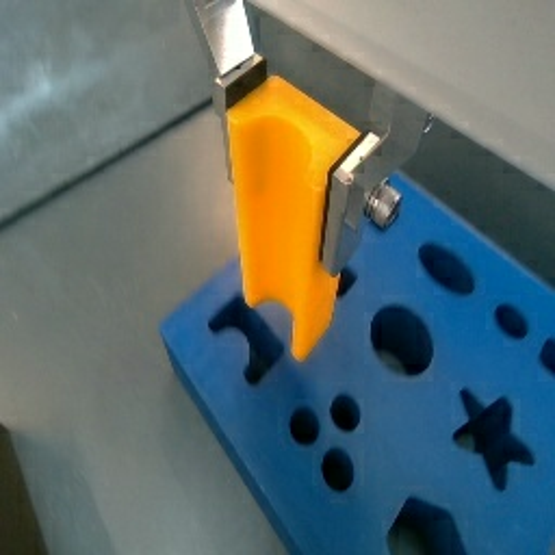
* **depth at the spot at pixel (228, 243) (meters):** 0.34
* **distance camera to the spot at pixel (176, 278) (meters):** 0.32
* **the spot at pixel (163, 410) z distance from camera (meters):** 0.26
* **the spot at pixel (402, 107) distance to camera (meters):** 0.09
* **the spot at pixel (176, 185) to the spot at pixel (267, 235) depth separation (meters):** 0.22
